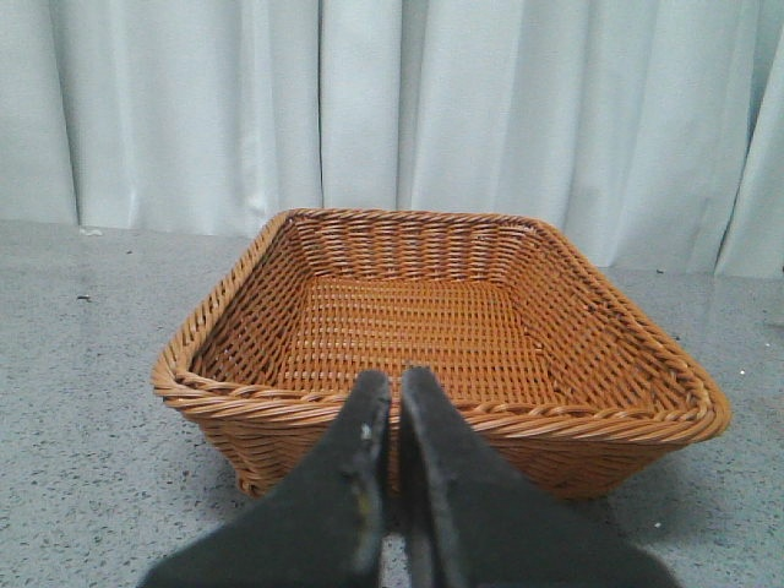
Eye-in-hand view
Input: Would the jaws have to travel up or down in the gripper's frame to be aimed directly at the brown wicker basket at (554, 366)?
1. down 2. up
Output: 1
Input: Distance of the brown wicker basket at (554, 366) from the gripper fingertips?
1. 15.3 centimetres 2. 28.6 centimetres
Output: 2
